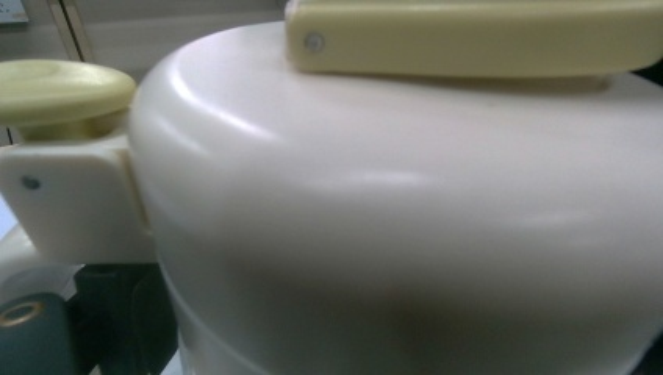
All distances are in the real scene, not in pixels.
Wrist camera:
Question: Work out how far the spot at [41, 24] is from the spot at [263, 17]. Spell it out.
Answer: seventy-three centimetres

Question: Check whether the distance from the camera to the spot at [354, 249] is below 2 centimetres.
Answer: no

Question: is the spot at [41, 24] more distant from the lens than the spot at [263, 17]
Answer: no

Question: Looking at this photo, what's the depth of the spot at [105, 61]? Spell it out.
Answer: one hundred eleven centimetres

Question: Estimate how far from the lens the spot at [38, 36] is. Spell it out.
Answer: ninety-eight centimetres

